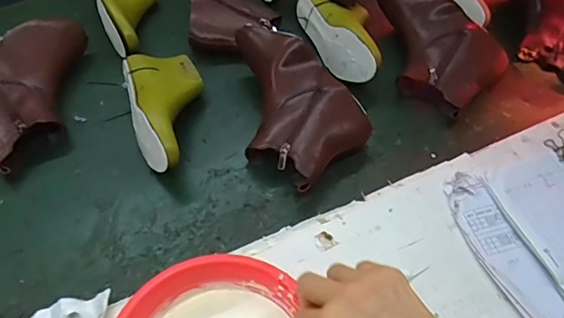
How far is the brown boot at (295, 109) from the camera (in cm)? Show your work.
Edge pixels: (237, 31), (343, 154)
True size ≈ 23.5 cm
Apparent size = √((343 - 237)² + (154 - 31)²) = 162 px
Focal length ≈ 460 px
Depth = focal length × true size / apparent size = 460 × 23.5 / 162 = 66.7 cm
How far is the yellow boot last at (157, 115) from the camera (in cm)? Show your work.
Edge pixels: (140, 54), (162, 173)
True size ≈ 17.7 cm
Apparent size = √((162 - 140)² + (173 - 54)²) = 121 px
Depth = focal length × true size / apparent size = 460 × 17.7 / 121 = 67.3 cm
